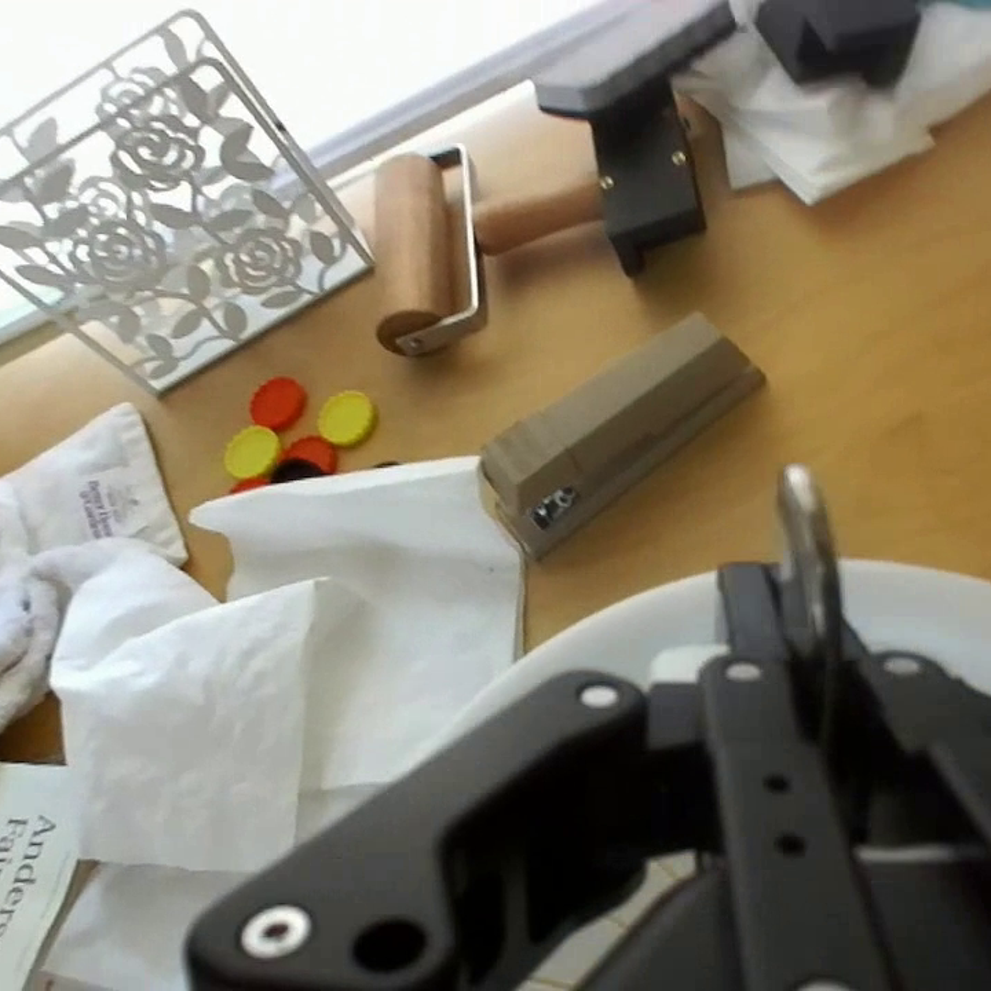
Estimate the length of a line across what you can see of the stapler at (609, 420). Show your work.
Physical size: about 5.1 cm
Edges: (583, 385), (649, 471)
Size in the image = sqrt((649 - 583)^2 + (471 - 385)^2) = 108 px
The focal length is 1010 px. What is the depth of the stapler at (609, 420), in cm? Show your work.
Depth = focal length * physical size / size in the image = 1010 * 5.1 / 108 = 47.7 cm
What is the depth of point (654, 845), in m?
0.12
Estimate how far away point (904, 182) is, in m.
0.52
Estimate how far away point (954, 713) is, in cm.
11.7
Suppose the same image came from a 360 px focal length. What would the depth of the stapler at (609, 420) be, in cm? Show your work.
Depth = focal length * physical size / size in the image = 360 * 5.1 / 108 = 17.0 cm
